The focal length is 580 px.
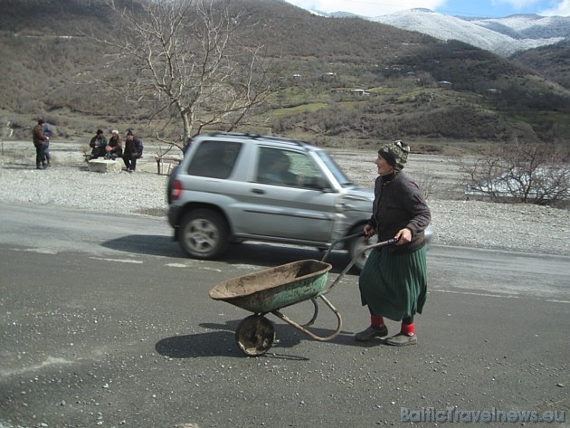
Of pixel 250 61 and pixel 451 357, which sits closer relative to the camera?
pixel 451 357

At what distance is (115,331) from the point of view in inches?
213

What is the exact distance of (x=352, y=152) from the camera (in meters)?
50.4

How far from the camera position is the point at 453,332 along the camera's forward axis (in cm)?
608

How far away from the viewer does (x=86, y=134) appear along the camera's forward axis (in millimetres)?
53812

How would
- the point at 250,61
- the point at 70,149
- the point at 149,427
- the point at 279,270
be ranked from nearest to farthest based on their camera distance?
the point at 149,427 < the point at 279,270 < the point at 250,61 < the point at 70,149

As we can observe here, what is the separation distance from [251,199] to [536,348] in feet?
14.6

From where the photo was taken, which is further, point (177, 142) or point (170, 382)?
point (177, 142)

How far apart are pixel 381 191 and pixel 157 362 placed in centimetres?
248

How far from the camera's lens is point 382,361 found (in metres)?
5.18

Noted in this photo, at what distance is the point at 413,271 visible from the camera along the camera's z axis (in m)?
5.23

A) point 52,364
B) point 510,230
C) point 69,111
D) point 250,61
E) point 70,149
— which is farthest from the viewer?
point 69,111

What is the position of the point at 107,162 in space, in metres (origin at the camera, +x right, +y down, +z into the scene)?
(-6.76, -1.96, 21.94)

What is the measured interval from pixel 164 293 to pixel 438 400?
3466 mm

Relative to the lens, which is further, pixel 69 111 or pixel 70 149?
pixel 69 111

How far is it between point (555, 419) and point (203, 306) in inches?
142

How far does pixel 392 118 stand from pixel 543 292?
63.0 metres

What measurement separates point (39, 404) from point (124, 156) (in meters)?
19.8

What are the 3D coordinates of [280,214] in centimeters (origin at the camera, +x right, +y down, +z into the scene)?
(-6, 1, 852)

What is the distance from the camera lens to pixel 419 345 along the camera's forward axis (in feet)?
18.5

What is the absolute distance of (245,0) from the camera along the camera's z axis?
71.4 meters

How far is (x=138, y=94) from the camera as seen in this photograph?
2250 cm

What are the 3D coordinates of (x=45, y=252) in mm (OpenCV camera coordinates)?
(-3518, 559, 8477)
